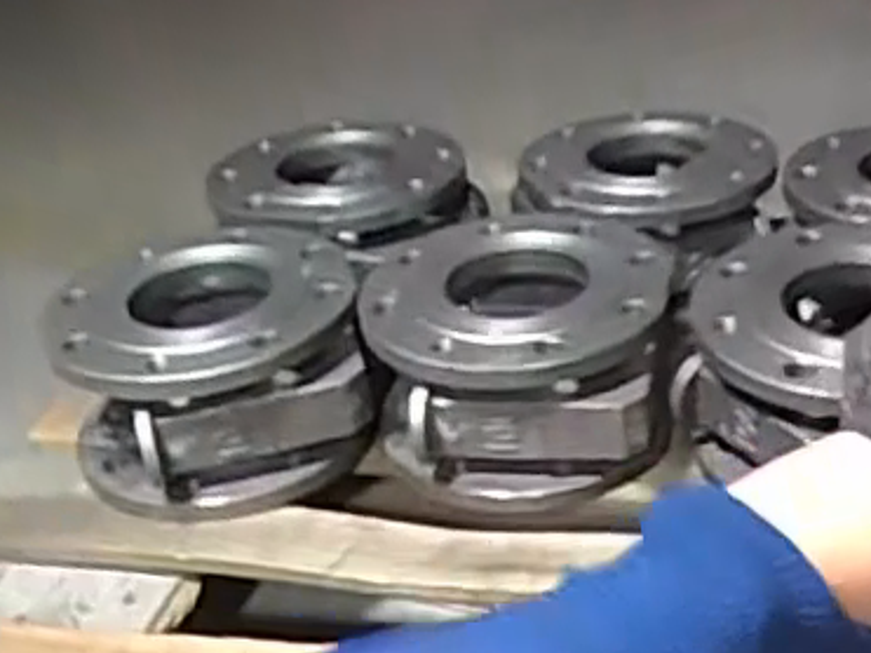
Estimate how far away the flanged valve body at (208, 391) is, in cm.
94.7
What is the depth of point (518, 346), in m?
0.89
